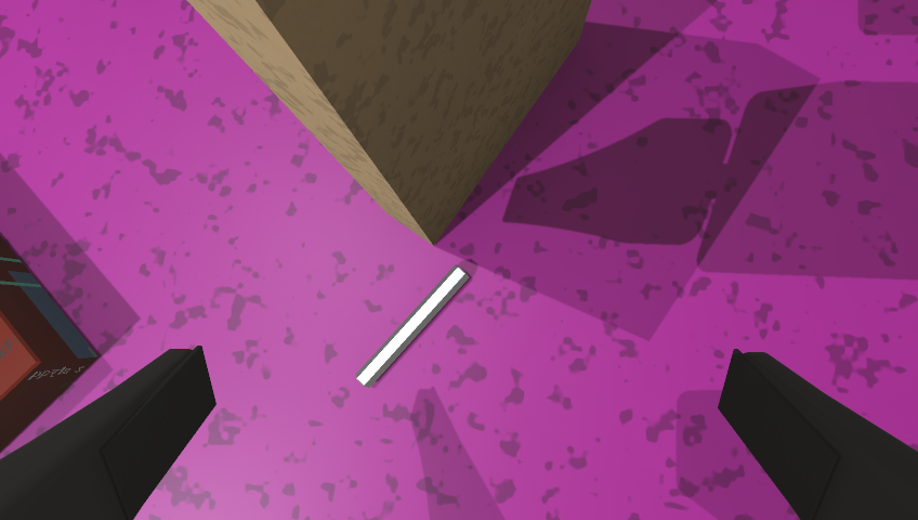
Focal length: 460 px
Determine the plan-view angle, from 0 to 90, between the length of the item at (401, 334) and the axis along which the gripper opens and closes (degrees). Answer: 48°
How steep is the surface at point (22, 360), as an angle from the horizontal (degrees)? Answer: 0°
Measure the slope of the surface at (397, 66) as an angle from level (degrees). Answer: 90°
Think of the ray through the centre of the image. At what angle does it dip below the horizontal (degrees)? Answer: 81°
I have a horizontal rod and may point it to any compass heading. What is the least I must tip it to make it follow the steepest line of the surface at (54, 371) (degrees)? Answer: 90°
